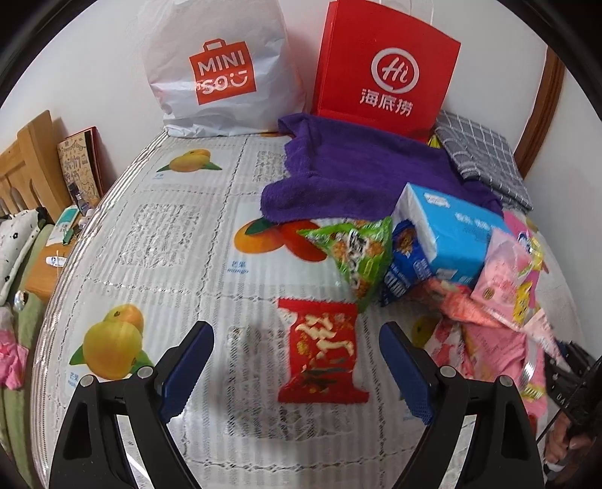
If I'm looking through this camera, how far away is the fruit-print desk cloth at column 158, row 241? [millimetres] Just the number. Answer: 186
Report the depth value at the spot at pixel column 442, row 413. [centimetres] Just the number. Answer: 4.8
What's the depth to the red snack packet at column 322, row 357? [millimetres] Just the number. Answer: 125
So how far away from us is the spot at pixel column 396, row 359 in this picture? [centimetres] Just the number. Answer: 8.8
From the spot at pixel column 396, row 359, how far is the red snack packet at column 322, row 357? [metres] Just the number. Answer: 0.049
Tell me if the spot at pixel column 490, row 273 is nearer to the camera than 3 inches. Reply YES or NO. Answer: NO.
